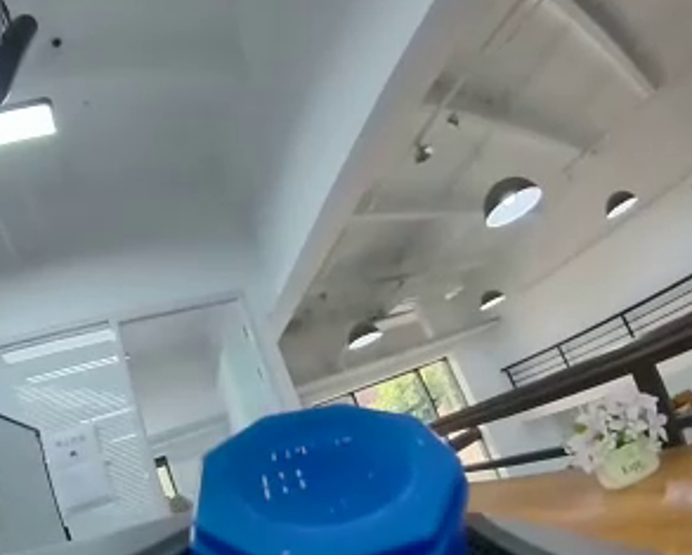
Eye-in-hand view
Measured from the camera, point (553, 157) is 4.9 m away.
As far as I can tell, point (308, 376) is 5.4 m from the camera.
A string stretched from point (197, 175) to point (93, 322) would measure 1.6 m.
